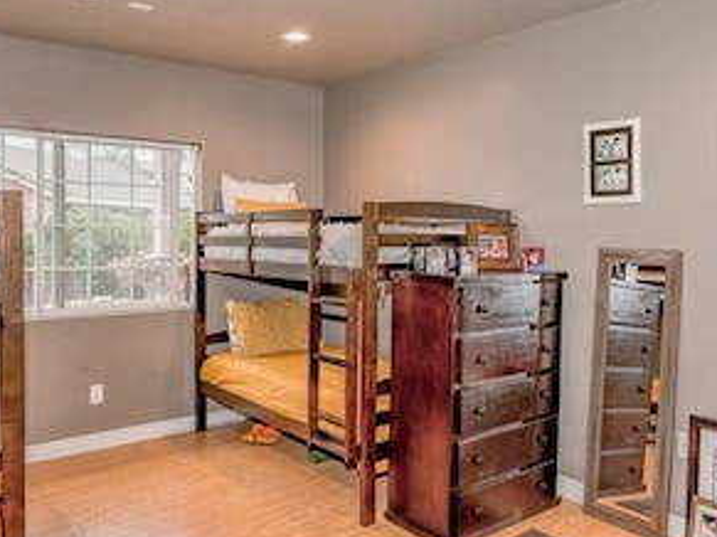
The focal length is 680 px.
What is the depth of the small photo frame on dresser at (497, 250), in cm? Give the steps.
Opposite edges: (467, 245), (520, 245)
Real span ≈ 27.9 cm
Span in pixels = 520 - 467 = 53 px
Distance = focal length · real span / span in pixels = 680 · 27.9 / 53 = 358.0 cm
